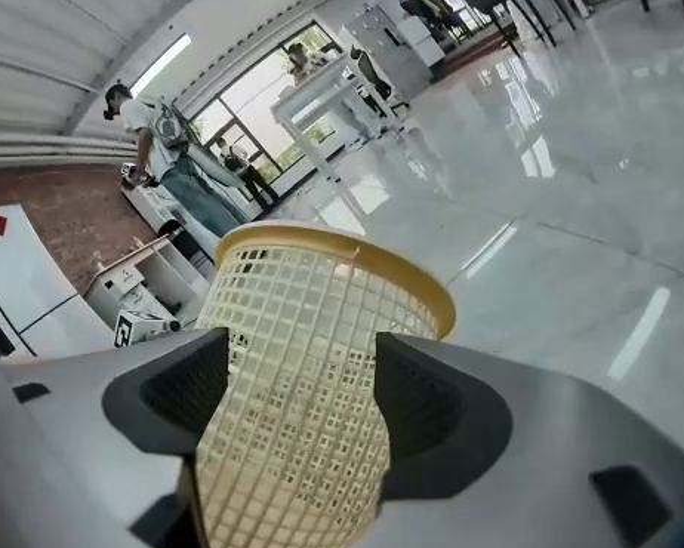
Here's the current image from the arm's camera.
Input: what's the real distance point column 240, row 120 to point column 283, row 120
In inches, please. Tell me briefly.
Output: Point column 283, row 120 lies at a distance from point column 240, row 120 of about 121.8 inches.
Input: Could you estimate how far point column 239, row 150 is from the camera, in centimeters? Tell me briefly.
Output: From the viewpoint of this photo, point column 239, row 150 is 317.0 centimeters away.
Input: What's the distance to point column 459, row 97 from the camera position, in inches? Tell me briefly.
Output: From the viewpoint of this photo, point column 459, row 97 is 48.2 inches away.
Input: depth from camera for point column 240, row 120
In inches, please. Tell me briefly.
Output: In this image, the depth of point column 240, row 120 is roughly 132.7 inches.
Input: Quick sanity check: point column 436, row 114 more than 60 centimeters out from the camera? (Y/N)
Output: Y
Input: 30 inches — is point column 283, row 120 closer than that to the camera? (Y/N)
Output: N
